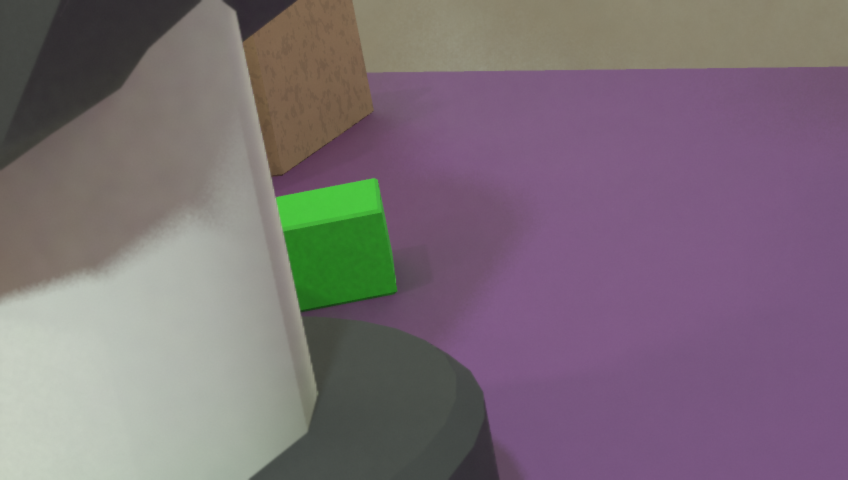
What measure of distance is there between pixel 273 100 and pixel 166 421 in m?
0.39

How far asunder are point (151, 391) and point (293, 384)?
1.17 inches

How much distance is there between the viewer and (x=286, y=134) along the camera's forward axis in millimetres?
635

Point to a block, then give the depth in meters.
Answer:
(338, 244), 0.450 meters

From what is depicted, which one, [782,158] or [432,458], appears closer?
[432,458]

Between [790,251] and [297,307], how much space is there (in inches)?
7.37

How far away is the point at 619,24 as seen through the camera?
97.6cm

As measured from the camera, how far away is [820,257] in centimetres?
41.8

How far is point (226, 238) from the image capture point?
0.825 feet

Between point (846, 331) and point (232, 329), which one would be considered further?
point (846, 331)

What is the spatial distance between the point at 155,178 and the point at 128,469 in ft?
0.14

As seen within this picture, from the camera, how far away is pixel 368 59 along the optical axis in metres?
1.14

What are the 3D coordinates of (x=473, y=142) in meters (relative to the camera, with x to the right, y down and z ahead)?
(0.019, -0.037, 0.625)

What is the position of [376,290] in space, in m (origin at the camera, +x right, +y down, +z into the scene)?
(-0.013, 0.014, 0.454)

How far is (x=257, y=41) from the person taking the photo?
2.029 ft

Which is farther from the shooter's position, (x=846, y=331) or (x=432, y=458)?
(x=846, y=331)

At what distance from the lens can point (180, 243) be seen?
243 millimetres

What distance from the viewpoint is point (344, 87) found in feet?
2.27
